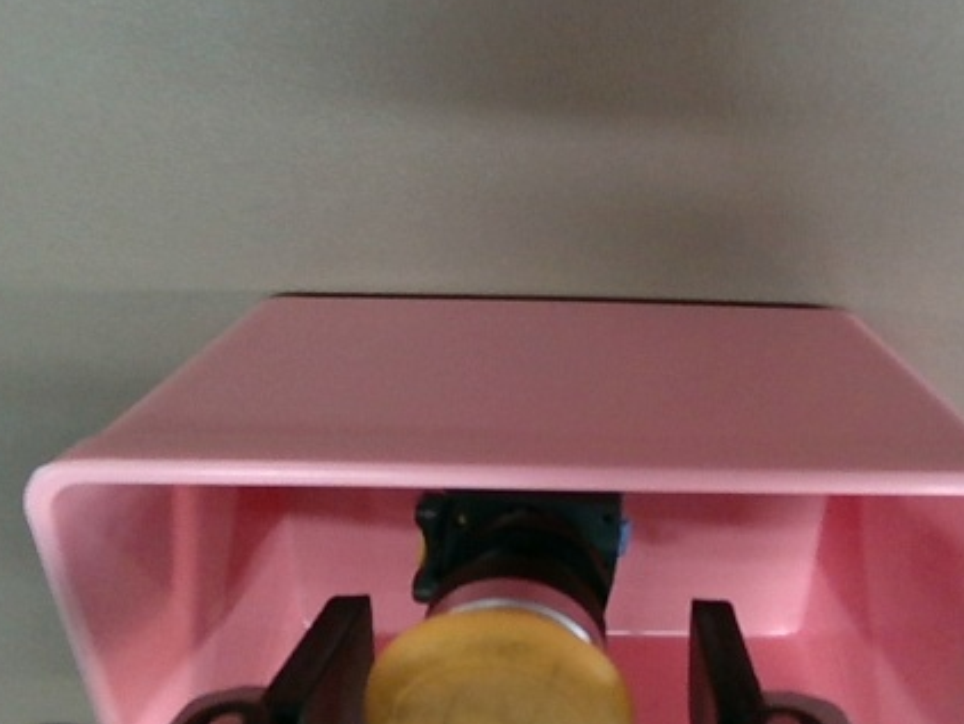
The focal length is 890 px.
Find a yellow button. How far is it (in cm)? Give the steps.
Position in the image: (501, 718)
Edges: (366, 716), (631, 716)
Apparent size = 631 - 366 = 265 px
Physical size ≈ 3.8 cm
Distance = focal length * physical size / apparent size = 890 * 3.8 / 265 = 12.8 cm
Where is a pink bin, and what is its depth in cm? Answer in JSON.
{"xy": [805, 489], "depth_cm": 12.3}
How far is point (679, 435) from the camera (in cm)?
13.1
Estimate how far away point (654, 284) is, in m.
0.184
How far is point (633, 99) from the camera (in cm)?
16.7
